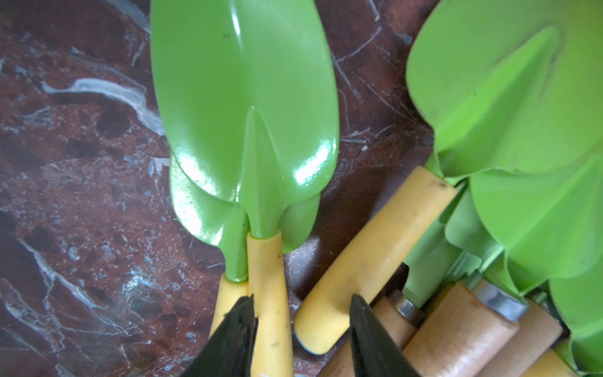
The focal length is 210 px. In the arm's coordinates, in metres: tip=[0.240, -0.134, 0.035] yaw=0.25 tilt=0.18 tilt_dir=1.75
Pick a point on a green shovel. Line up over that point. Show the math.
Green shovel: at (241, 57)
Where the gripper would land: (300, 263)
Gap right in the picture ≈ -0.022 m
Gap up in the picture ≈ 0.097 m
Picture right, in the arm's axes = (cos(yaw), sin(yaw)) = (cos(0.25), sin(0.25)) = (0.969, 0.247)
Picture up, in the arm's axes = (-sin(yaw), cos(yaw)) = (-0.247, 0.969)
Move = gap right · picture right + gap up · picture up = -0.022 · (0.969, 0.247) + 0.097 · (-0.247, 0.969) = (-0.045, 0.089) m
Target = tip + move = (0.240, -0.134) + (-0.045, 0.089) = (0.195, -0.045) m
Length of the move = √((-0.045)² + 0.089²) = 0.100 m
Lined up to begin with (within 0.02 m)? 0.100 ≥ 0.02, so no
